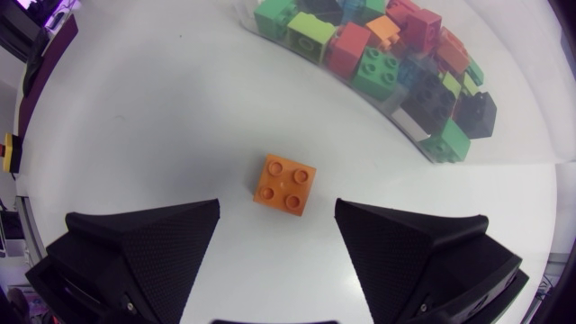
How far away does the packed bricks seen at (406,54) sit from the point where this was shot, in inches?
3.1 inches.
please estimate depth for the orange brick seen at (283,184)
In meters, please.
0.123 meters.
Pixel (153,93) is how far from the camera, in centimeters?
15.9 centimeters.
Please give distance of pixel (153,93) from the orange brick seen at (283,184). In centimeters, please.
14.5 centimeters.
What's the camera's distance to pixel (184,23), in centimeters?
17.4 centimeters.
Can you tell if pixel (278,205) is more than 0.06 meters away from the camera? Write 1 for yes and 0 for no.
1
